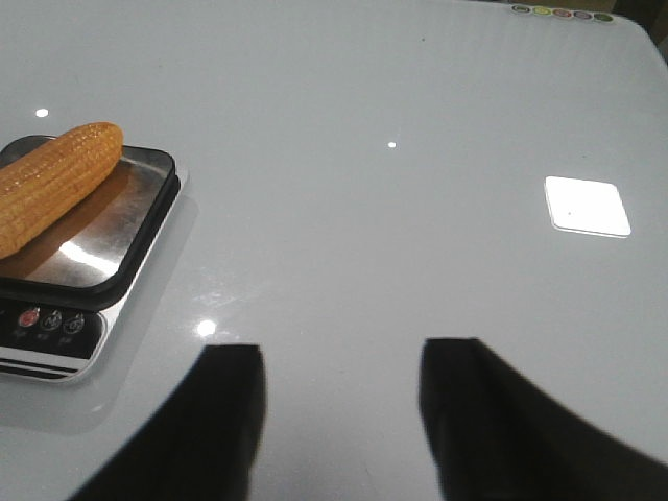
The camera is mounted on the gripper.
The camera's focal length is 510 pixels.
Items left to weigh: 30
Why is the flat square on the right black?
The flat square on the right is actually white, not black.
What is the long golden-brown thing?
A crusty bread roll.
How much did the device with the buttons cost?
I can't tell its price from the photo.
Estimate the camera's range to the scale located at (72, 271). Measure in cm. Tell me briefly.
About 33.0 cm.
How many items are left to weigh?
There are 30 items left to weigh.
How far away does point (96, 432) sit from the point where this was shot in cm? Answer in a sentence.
Point (96, 432) sits about 29.9 cm away.
